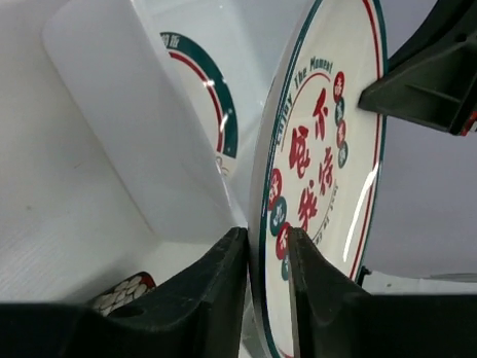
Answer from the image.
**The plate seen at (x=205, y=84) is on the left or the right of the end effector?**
left

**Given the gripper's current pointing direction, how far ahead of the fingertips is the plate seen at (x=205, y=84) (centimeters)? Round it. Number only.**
37

